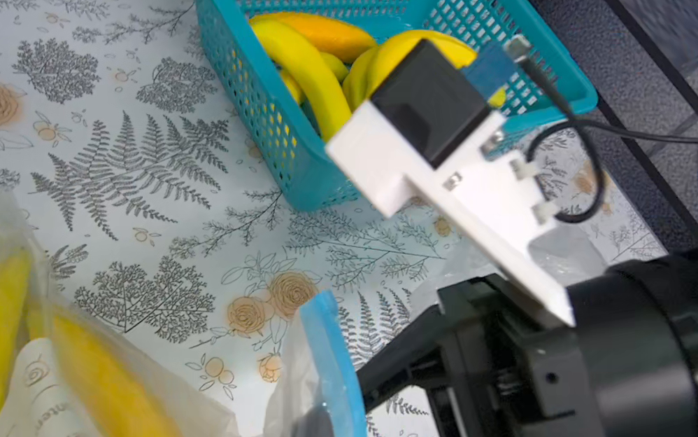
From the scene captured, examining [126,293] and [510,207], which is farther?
[126,293]

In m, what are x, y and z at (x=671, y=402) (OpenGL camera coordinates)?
(0.091, -0.049, -0.133)

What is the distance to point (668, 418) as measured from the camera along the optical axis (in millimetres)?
133

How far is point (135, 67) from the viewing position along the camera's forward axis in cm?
40.5

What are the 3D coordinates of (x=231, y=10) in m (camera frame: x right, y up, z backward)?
(-0.079, 0.128, -0.329)

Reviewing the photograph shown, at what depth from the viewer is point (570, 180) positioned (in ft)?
1.946

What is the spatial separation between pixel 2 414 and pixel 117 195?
20.4 cm

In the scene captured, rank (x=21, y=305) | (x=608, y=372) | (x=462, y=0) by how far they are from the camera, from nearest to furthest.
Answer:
(x=608, y=372)
(x=21, y=305)
(x=462, y=0)

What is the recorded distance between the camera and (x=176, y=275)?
32.1cm

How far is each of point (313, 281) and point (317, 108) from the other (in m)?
0.141

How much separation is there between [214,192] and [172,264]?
2.73 inches

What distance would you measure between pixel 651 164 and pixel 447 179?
65.5 centimetres

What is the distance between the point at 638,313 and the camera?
5.66 inches

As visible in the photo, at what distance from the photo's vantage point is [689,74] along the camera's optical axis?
2.065 feet

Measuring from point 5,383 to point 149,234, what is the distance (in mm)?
158

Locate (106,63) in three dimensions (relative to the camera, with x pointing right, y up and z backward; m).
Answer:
(-0.200, 0.117, -0.395)

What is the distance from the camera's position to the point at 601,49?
2.330 feet

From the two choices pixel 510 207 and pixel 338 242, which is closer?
pixel 510 207

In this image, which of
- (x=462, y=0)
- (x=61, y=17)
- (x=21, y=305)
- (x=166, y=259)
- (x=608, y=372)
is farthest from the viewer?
(x=462, y=0)

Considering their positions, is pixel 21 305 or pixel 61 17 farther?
pixel 61 17

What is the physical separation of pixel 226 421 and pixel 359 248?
0.577 feet

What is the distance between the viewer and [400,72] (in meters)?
0.148

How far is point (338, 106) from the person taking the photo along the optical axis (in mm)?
412
